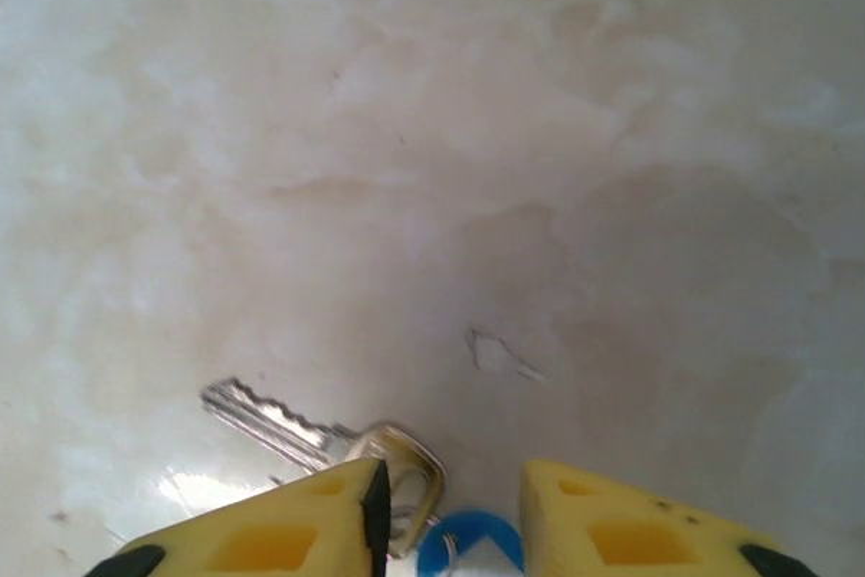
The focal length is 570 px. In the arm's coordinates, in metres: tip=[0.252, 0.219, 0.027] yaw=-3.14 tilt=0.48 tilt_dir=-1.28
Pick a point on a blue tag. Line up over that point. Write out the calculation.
Blue tag: pixel (469, 525)
Going straight down, the gripper lands at: (465, 452)
Offset right in the image: about 0.001 m
Offset up in the image: about -0.015 m
Image right, in the arm's axes = (cos(yaw), sin(yaw)) = (cos(-3.14), sin(-3.14)) = (-1.000, -0.002)
Image up, in the arm's axes = (-sin(yaw), cos(yaw)) = (0.002, -1.000)
Move = offset right * image right + offset up * image up = 0.001 * (-1.000, -0.002) + (-0.015) * (0.002, -1.000) = (-0.001, 0.015) m
Goal = tip + move = (0.252, 0.219) + (-0.001, 0.015) = (0.251, 0.234) m
Length of the move = sqrt((-0.001)^2 + 0.015^2) = 0.015 m
Lined up to begin with (within 0.02 m)? 0.015 < 0.02, so yes
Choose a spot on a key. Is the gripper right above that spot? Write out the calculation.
Key: pixel (315, 446)
Going straight down, the gripper lands at: (465, 452)
Offset right in the image: about -0.030 m
Offset up in the image: about 0.000 m
Image right, in the arm's axes = (cos(yaw), sin(yaw)) = (cos(-3.14), sin(-3.14)) = (-1.000, -0.002)
Image up, in the arm's axes = (-sin(yaw), cos(yaw)) = (0.002, -1.000)
Move = offset right * image right + offset up * image up = -0.030 * (-1.000, -0.002) + 0.000 * (0.002, -1.000) = (0.030, 0.000) m
Goal = tip + move = (0.252, 0.219) + (0.030, 0.000) = (0.282, 0.219) m
Length of the move = sqrt(0.030^2 + 0.000^2) = 0.030 m
Lined up (within 0.02 m)? 0.030 >= 0.02, so no
